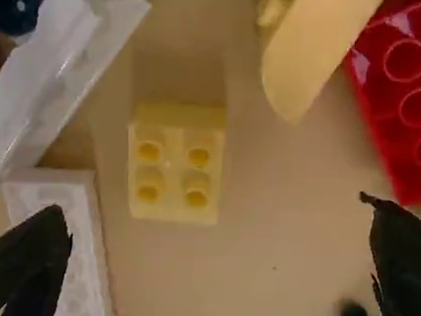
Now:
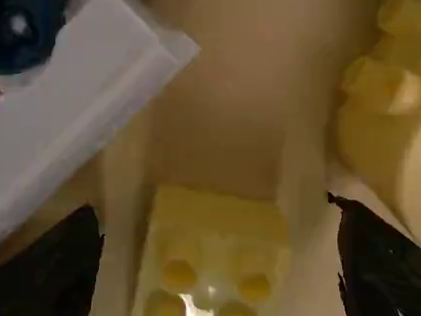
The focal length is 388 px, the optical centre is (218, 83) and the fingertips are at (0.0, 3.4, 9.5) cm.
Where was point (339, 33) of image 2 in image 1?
out of view
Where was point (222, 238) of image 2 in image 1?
[176, 129]
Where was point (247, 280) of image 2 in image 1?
[195, 154]
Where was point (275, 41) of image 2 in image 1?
out of view
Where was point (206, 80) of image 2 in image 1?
[163, 25]
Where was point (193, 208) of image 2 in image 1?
[159, 114]
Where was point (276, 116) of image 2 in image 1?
[217, 42]
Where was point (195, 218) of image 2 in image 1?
[159, 119]
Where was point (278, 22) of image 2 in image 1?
out of view
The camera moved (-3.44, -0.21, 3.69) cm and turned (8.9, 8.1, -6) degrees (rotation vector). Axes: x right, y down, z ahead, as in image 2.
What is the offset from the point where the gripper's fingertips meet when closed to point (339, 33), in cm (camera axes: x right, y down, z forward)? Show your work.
Match in image 1: out of view, so can't triangulate
Estimated depth ≈ 9.6 cm
Right of the camera = (x − centre x) × depth ÷ focal length = (339 − 218) × 9.6 ÷ 388 = 3.0 cm
Down from the camera = (y − centre y) × depth ÷ focal length = (33 − 83) × 9.6 ÷ 388 = -1.2 cm
Offset = (right, down, depth) − fingertips = (3.0, -1.2, 9.6) − (0.0, 3.4, 9.5) = (3.0, -4.6, 0.1) cm
Between the fingers? no
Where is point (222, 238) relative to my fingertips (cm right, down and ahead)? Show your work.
Match in image 1: (176, 129)
Lens distortion: small
Without the rotation = (176, 129) rotated by (-8.9, -8.1, 6) degrees = (109, 186)
Parallax in x = 109 − 222 = -113 px
Pixels from centre = 109 − 218 = -109 px
Depth = (focal length × move right − pixels from centre × move ahead) ÷ parallax = (388 × (-3.44) − (-109) × 3.69) ÷ (-113) = (-1334.72 − (-402.21)) ÷ (-113) = -932.51 ÷ (-113) = 8.3 cm
Right of the camera = (x − centre x) × depth ÷ focal length = (222 − 218) × 8.3 ÷ 388 = 0.1 cm
Down from the camera = (y − centre y) × depth ÷ focal length = (238 − 83) × 8.3 ÷ 388 = 3.3 cm
Offset = (right, down, depth) − fingertips = (0.1, 3.3, 8.3) − (0.0, 3.4, 9.5) = (0.1, -0.1, -1.2) cm
Between the fingers? yes
